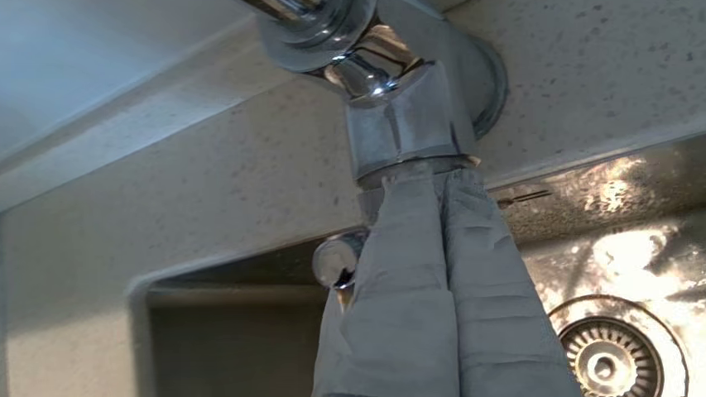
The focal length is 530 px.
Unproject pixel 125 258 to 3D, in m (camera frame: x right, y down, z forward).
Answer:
(-0.150, 0.040, 0.358)

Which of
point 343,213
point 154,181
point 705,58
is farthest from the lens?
point 154,181

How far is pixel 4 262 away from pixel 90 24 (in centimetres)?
29.6

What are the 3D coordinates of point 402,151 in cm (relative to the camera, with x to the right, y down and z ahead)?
(1.8, -1.6, 18.6)

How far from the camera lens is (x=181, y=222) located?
1.067 feet

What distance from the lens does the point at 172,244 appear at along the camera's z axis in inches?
13.00

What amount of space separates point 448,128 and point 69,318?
338mm

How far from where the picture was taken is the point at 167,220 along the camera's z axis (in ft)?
1.092

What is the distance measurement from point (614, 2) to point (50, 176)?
37.1cm

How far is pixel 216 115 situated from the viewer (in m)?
0.314

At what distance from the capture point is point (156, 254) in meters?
0.339

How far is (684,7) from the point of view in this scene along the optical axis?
200mm

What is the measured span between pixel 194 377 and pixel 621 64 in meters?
0.352

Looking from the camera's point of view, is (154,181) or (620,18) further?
(154,181)

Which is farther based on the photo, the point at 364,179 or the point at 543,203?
the point at 543,203

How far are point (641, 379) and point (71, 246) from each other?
0.446 metres

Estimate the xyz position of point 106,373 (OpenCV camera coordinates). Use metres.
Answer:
(-0.171, 0.122, 0.373)

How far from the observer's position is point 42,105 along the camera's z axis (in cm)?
31.0

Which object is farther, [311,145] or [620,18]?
[311,145]

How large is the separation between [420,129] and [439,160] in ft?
0.041

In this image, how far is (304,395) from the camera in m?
0.493

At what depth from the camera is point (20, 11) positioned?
232 mm

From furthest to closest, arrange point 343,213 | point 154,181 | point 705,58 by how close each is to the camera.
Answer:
point 154,181
point 343,213
point 705,58
